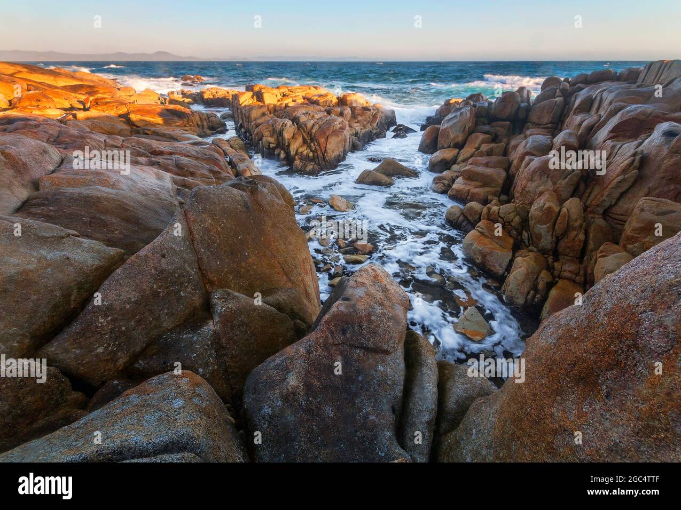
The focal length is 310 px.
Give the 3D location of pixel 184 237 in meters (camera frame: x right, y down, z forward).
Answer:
(-3.16, -0.35, 6.23)

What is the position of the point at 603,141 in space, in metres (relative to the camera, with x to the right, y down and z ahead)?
(12.39, -5.34, 14.59)

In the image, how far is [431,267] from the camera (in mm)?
14324

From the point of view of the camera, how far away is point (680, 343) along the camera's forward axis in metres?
3.00

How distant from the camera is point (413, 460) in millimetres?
4555

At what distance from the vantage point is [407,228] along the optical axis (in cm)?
1768

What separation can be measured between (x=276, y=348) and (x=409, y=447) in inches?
118

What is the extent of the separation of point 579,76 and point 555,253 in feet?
78.6

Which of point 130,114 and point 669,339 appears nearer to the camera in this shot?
point 669,339

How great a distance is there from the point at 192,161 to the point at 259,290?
8.76 metres

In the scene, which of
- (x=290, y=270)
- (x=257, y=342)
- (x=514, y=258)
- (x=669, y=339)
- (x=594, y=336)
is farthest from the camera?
(x=514, y=258)

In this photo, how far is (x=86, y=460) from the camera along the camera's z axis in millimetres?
2975

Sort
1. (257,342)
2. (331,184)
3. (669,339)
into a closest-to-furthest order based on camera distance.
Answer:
(669,339), (257,342), (331,184)

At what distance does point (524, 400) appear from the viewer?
163 inches

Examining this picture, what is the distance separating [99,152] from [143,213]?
6.27m

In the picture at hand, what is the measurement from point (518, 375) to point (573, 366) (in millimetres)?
791

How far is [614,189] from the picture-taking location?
40.1 ft

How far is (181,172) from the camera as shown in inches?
473

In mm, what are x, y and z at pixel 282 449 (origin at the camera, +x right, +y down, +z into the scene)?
(-833, 2806, 4441)

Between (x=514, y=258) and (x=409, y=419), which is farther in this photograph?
(x=514, y=258)

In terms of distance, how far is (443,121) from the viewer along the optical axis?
89.8 feet

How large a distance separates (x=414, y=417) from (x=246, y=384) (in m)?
2.83

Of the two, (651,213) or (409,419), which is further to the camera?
(651,213)
